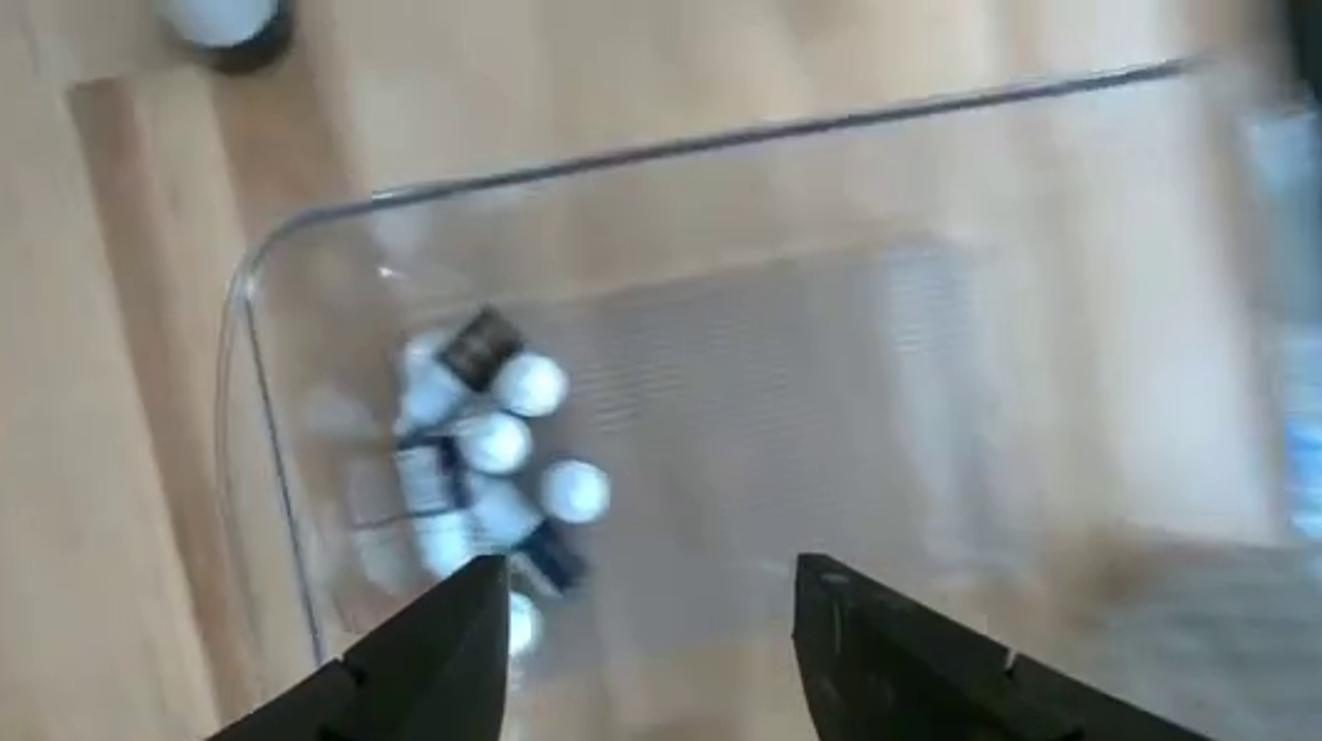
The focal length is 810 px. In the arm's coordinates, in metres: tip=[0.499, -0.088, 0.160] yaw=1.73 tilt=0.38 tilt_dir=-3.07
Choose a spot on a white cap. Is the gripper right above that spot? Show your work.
White cap: at (574, 496)
Where the gripper would land: (595, 514)
Error right in the picture: about -0.008 m
Error up in the picture: about 0.007 m
Picture right, in the arm's axes = (cos(yaw), sin(yaw)) = (cos(1.73), sin(1.73)) = (-0.159, 0.987)
Picture up, in the arm's axes = (-sin(yaw), cos(yaw)) = (-0.987, -0.159)
Move = error right * picture right + error up * picture up = -0.008 * (-0.159, 0.987) + 0.007 * (-0.987, -0.159) = (-0.006, -0.009) m
New position = tip + move = (0.499, -0.088) + (-0.006, -0.009) = (0.493, -0.097) m
Distance to move = sqrt((-0.006)^2 + (-0.009)^2) = 0.011 m
Lined up (within 0.02 m)? 0.011 < 0.02, so yes
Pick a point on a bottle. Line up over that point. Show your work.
Bottle: at (241, 50)
Where the gripper would land: (595, 514)
Error right in the picture: about -0.113 m
Error up in the picture: about 0.147 m
Picture right, in the arm's axes = (cos(yaw), sin(yaw)) = (cos(1.73), sin(1.73)) = (-0.159, 0.987)
Picture up, in the arm's axes = (-sin(yaw), cos(yaw)) = (-0.987, -0.159)
Move = error right * picture right + error up * picture up = -0.113 * (-0.159, 0.987) + 0.147 * (-0.987, -0.159) = (-0.127, -0.135) m
New position = tip + move = (0.499, -0.088) + (-0.127, -0.135) = (0.372, -0.223) m
Distance to move = sqrt((-0.127)^2 + (-0.135)^2) = 0.185 m
Lined up to begin with (within 0.02 m)? 0.185 >= 0.02, so no
